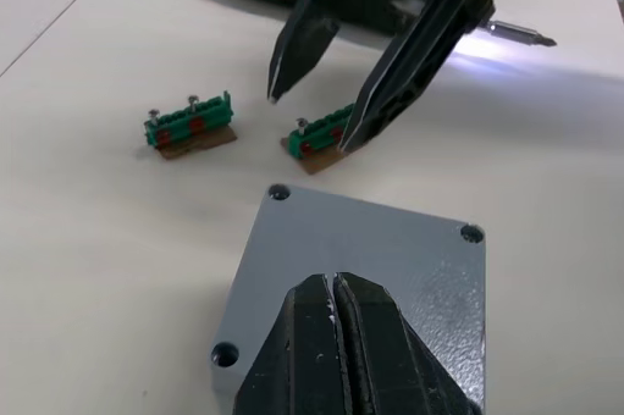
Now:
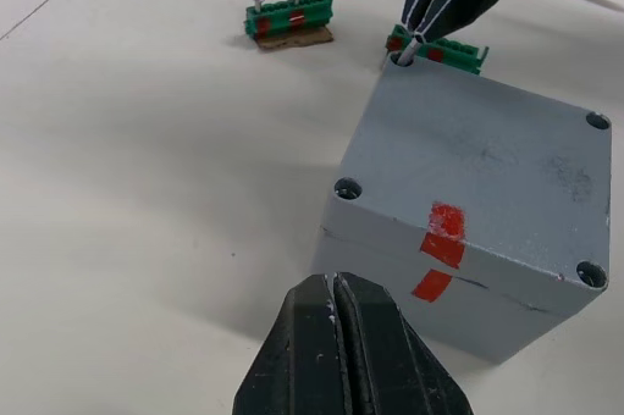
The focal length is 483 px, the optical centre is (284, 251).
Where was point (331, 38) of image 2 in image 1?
[235, 136]
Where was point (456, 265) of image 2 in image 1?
hidden
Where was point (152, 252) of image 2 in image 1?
[58, 404]
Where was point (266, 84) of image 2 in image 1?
[171, 197]
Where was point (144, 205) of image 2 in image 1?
[49, 352]
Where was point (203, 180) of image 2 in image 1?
[109, 314]
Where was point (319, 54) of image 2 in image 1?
[223, 156]
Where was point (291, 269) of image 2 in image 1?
[201, 402]
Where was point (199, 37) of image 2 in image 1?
[102, 152]
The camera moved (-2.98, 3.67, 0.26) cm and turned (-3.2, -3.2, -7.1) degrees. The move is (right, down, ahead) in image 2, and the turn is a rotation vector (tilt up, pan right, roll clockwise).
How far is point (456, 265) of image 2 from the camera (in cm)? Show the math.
Same point in image 1: hidden, so can't triangulate
Depth by eye ≈ 13.3 cm
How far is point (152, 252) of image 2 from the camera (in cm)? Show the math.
Same point in image 1: (58, 404)
Lens distortion: small
Corrected for the turn = (58, 404) rotated by (3.2, 3.2, 7.1) degrees = (78, 345)
Parallax in y = 345 - 252 = 93 px
Pixels from centre = 345 - 251 = 94 px
Depth = (focal length · move down - pixels from centre · move ahead) / parallax = (483 · 3.67 - 94 · 0.26) / 93 = (1772.61 - 24.44) / 93 = 1748.17 / 93 = 18.8 cm
